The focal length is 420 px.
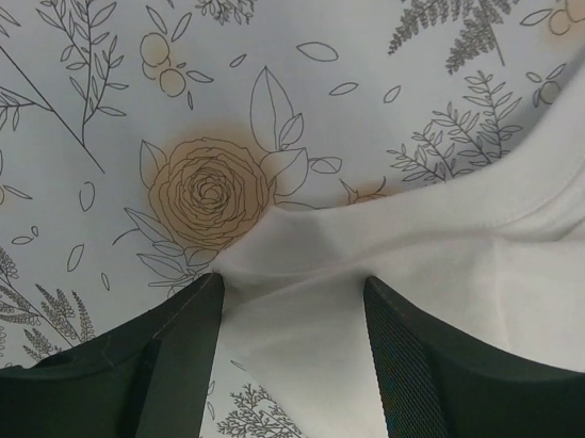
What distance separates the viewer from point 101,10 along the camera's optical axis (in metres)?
0.126

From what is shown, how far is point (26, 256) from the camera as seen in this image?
0.500 ft

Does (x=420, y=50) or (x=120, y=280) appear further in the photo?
(x=120, y=280)

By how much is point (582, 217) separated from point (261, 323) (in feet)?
0.384

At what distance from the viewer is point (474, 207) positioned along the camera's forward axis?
0.139 meters

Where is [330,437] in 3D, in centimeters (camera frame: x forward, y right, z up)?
(16.8, 1.6, -9.0)

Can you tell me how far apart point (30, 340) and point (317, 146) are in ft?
0.449

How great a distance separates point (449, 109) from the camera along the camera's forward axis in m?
0.132

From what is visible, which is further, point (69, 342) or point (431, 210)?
point (69, 342)

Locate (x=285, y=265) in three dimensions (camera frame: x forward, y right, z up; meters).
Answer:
(0.148, -0.003, -0.017)

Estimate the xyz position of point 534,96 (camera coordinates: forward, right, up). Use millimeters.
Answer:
(130, 75, 38)

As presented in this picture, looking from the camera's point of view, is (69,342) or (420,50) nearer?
(420,50)

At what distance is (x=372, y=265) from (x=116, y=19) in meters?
0.112

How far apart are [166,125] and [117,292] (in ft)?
0.218

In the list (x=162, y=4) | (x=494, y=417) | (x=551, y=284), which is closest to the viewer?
(x=494, y=417)

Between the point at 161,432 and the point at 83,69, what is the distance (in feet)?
0.357

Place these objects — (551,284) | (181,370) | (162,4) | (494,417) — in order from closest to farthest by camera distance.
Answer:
(494,417)
(181,370)
(162,4)
(551,284)

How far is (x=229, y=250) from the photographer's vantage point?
14.9cm

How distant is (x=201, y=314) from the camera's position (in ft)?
0.393

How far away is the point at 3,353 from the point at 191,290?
0.103 m

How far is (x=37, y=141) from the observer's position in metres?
0.139

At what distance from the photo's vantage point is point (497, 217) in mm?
139

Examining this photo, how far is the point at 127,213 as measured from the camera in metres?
0.146
